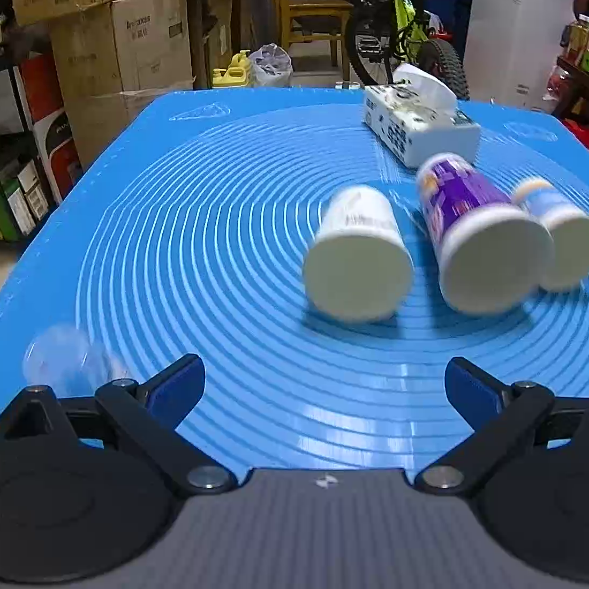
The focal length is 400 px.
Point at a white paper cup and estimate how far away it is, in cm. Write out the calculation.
Pixel: (357, 266)
Edges: (316, 235), (412, 279)
Size in the image = √((412 - 316)² + (279 - 235)²) = 106 px
True size ≈ 6.1 cm
Distance from the camera = focal length · true size / size in the image = 400 · 6.1 / 106 = 23.0 cm
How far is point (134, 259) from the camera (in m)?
0.289
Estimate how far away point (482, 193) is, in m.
0.249
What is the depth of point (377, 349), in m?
0.240
